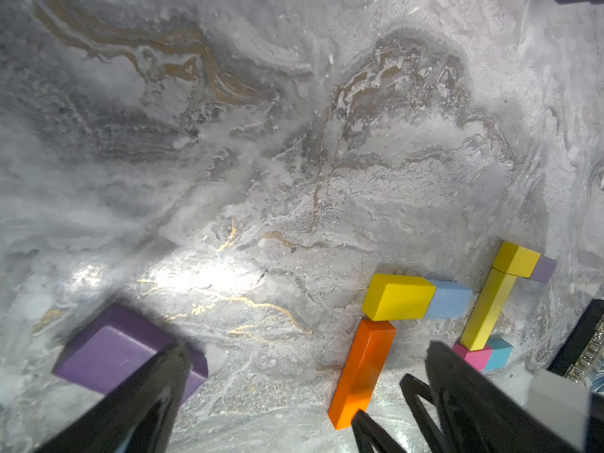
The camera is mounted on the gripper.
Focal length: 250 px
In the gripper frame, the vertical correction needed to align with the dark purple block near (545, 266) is 0.102 m down.
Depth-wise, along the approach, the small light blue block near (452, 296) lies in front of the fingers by 0.108 m.
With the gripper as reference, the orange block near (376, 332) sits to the right.
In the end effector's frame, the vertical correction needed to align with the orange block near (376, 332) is 0.075 m down.
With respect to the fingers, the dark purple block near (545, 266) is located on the right.
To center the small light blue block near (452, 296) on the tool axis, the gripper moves 0.129 m to the right and 0.074 m down.
